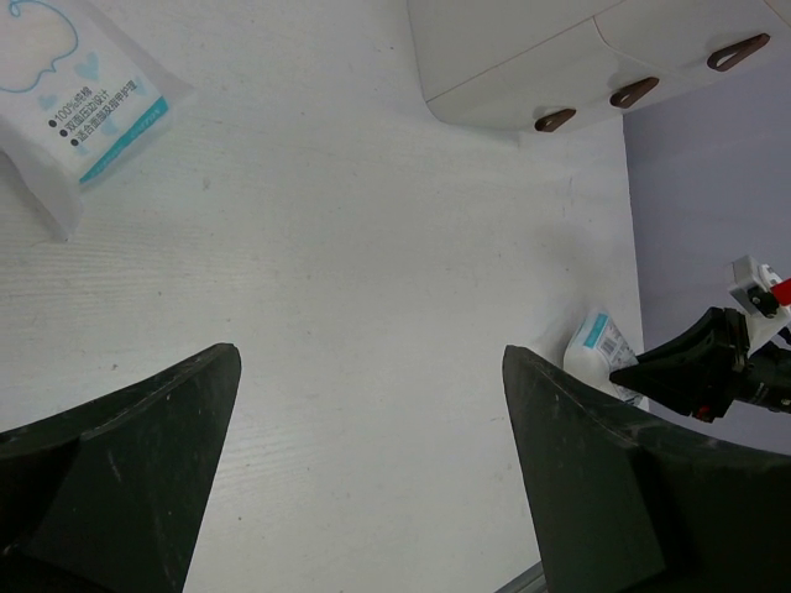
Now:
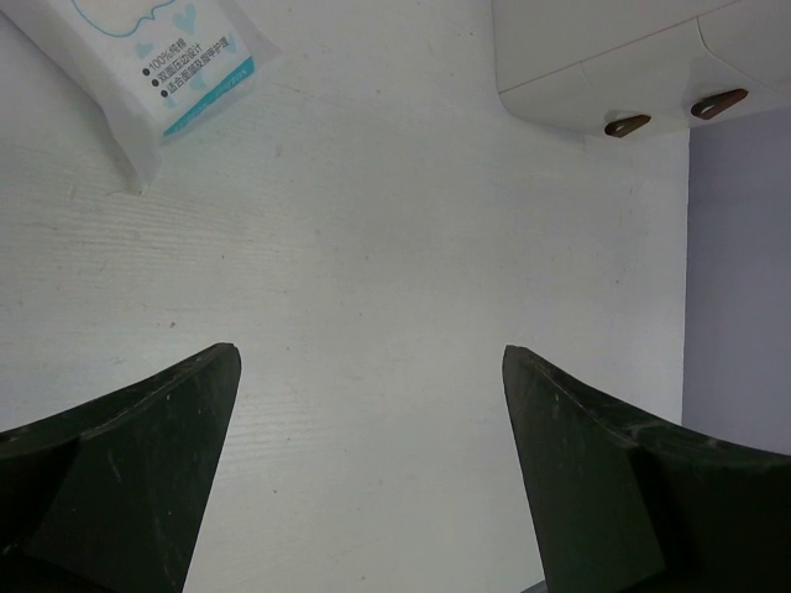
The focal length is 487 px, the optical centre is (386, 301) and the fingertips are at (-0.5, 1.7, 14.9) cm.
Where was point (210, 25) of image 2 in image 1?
[115, 70]
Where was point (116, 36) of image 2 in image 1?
[17, 92]
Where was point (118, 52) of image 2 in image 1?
[20, 107]
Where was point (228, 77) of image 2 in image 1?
[140, 118]
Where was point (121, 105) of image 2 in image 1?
[32, 158]
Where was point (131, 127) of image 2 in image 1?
[45, 179]
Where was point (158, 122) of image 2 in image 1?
[73, 171]
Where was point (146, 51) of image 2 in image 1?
[50, 103]
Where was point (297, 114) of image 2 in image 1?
[221, 145]
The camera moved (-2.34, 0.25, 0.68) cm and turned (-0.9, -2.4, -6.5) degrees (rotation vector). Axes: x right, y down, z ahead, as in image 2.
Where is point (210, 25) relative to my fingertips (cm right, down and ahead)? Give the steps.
Same point in image 1: (115, 70)
Lens distortion: small
Without the rotation = (115, 70) rotated by (0.9, 2.4, 6.5) degrees = (167, 38)
Disparity in x = 167 - 210 = -43 px
Pixels from centre = 167 - 386 = -219 px
Depth = (focal length * move right - pixels from centre * move ahead) / disparity = (487 * (-2.34) - (-219) * 0.68) / (-43) = (-1139.58 - (-148.92)) / (-43) = -990.66 / (-43) = 23.0 cm
Right of the camera ≈ -8.4 cm
Down from the camera ≈ -13.2 cm
From the fingertips = (right, down, depth) - fingertips = (-8.4, -13.2, 23.0) - (-0.5, 1.7, 14.9) = (-7.9, -14.9, 8.1) cm
Would closing now pinch that exact spot? no
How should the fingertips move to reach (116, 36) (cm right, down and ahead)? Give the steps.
Same point in image 1: (17, 92)
Lens distortion: small
Without the rotation = (17, 92) rotated by (0.9, 2.4, 6.5) degrees = (71, 51)
Disparity in x = 71 - 116 = -45 px
Pixels from centre = 71 - 386 = -315 px
Depth = (focal length * move right - pixels from centre * move ahead) / disparity = (487 * (-2.34) - (-315) * 0.68) / (-45) = (-1139.58 - (-214.2)) / (-45) = -925.38 / (-45) = 20.6 cm
Right of the camera ≈ -11.6 cm
Down from the camera ≈ -11.4 cm
From the fingertips = (right, down, depth) - fingertips = (-11.6, -11.4, 20.6) - (-0.5, 1.7, 14.9) = (-11.1, -13.1, 5.7) cm
Would closing now pinch that exact spot? no
